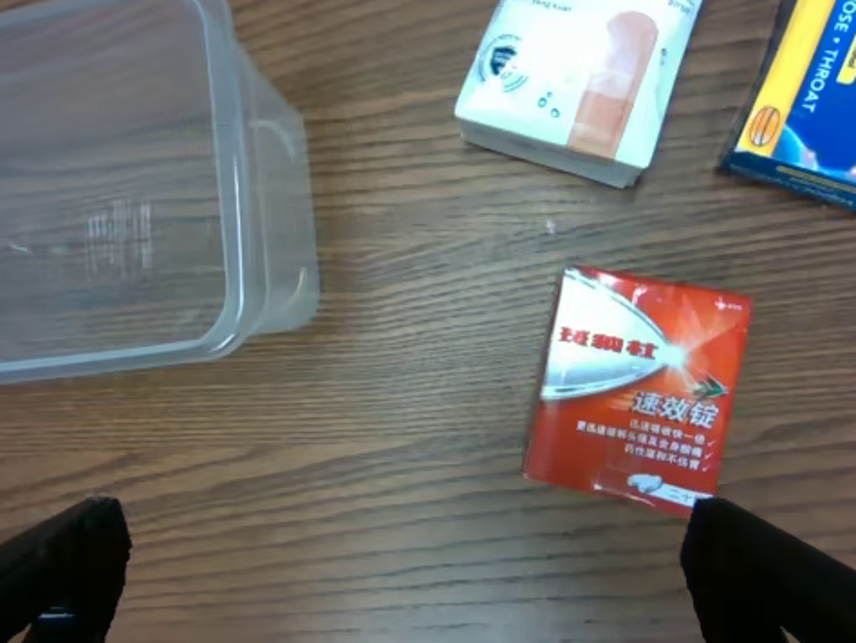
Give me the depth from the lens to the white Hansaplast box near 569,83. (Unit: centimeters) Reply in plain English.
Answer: The white Hansaplast box near 569,83 lies at roughly 22.5 cm from the camera.
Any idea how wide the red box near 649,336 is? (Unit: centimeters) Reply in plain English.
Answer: To grasp the red box near 649,336, the gripper must open about 6.9 cm.
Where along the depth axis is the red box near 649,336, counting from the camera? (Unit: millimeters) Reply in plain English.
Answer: In this image, the depth of the red box near 649,336 is roughly 224 mm.
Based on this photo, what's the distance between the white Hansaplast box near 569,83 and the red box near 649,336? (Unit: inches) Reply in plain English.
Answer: The real-world distance between the white Hansaplast box near 569,83 and the red box near 649,336 is approximately 4.0 in.
